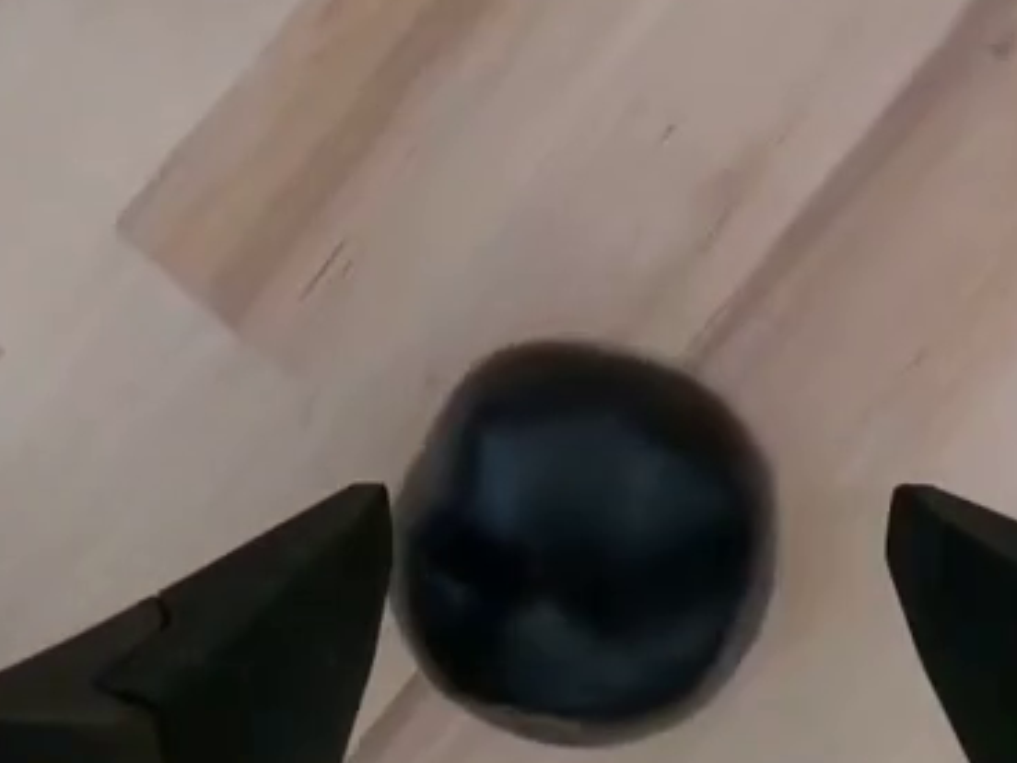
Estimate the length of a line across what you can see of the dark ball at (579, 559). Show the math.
True span ~ 5.6 cm
Endpoints: (522, 733), (646, 360)
Span in the image = sqrt((646 - 522)**2 + (733 - 360)**2) = 393 px
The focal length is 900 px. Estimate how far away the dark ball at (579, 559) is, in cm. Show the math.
Distance from the camera = focal length * true span / span in the image = 900 * 5.6 / 393 = 12.8 cm
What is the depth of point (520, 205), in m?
0.158
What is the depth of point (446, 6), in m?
0.159
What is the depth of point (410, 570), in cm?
12.5
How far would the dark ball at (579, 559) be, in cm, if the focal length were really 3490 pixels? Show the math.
Distance from the camera = focal length * true span / span in the image = 3490 * 5.6 / 393 = 49.7 cm
